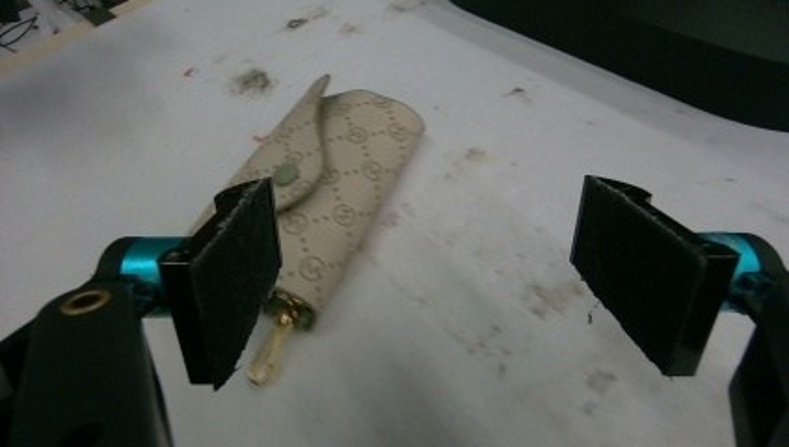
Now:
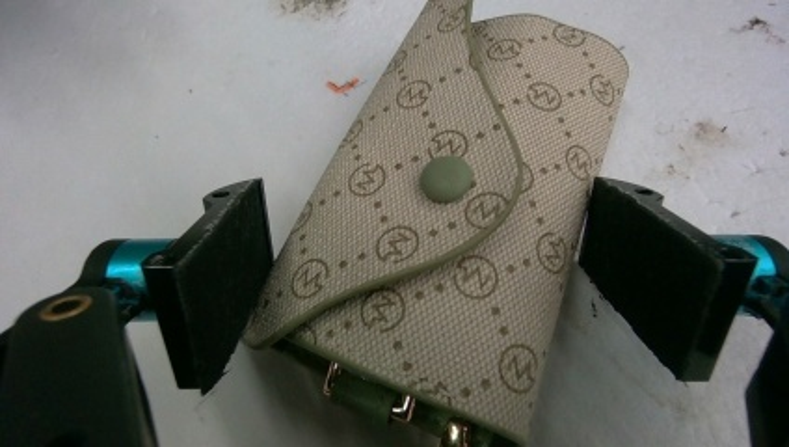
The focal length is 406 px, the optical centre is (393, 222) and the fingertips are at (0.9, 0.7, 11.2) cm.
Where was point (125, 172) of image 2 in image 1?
[121, 195]
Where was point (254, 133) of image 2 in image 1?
[204, 168]
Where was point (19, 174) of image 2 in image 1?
[52, 200]
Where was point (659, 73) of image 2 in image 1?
[455, 121]
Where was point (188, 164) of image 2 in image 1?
[162, 189]
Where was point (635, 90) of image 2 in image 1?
[439, 132]
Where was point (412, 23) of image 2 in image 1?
[298, 99]
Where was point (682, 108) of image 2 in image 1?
[462, 141]
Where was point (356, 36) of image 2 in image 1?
[276, 108]
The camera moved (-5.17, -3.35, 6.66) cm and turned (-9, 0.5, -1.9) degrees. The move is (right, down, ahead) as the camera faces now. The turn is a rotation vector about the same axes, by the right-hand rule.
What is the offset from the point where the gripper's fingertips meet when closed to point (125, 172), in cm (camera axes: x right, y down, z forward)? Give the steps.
Same point in image 1: (121, 195)
Lens distortion: small
Corrected for the turn = (121, 195) rotated by (9, -0.5, 1.9) degrees = (111, 120)
Disparity in y = 120 - 172 = -52 px
Pixels from centre = 120 - 222 = -102 px
Depth = (focal length * move down - pixels from centre * move ahead) / disparity = (406 * (-3.35) - (-102) * 6.66) / (-52) = (-1360.1 - (-679.32)) / (-52) = -680.78 / (-52) = 13.1 cm
Right of the camera = (x - centre x) * depth / focal length = (125 - 393) * 13.1 / 406 = -8.6 cm
Down from the camera = (y - centre y) * depth / focal length = (172 - 222) * 13.1 / 406 = -1.6 cm
Offset = (right, down, depth) - fingertips = (-8.6, -1.6, 13.1) - (0.9, 0.7, 11.2) = (-9.5, -2.3, 1.9) cm
Would the fingertips close on that exact spot? no
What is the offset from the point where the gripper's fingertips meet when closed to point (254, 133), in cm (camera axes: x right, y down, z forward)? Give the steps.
Same point in image 1: (204, 168)
Lens distortion: small
Corrected for the turn = (204, 168) rotated by (9, -0.5, 1.9) degrees = (196, 94)
Disparity in x = 196 - 254 = -58 px
Pixels from centre = 196 - 393 = -197 px
Depth = (focal length * move right - pixels from centre * move ahead) / disparity = (406 * (-5.17) - (-197) * 6.66) / (-58) = (-2099.02 - (-1312.02)) / (-58) = -787 / (-58) = 13.6 cm
Right of the camera = (x - centre x) * depth / focal length = (254 - 393) * 13.6 / 406 = -4.7 cm
Down from the camera = (y - centre y) * depth / focal length = (133 - 222) * 13.6 / 406 = -3.0 cm
Offset = (right, down, depth) - fingertips = (-4.7, -3.0, 13.6) - (0.9, 0.7, 11.2) = (-5.6, -3.7, 2.4) cm
Would the fingertips close on that exact spot? no
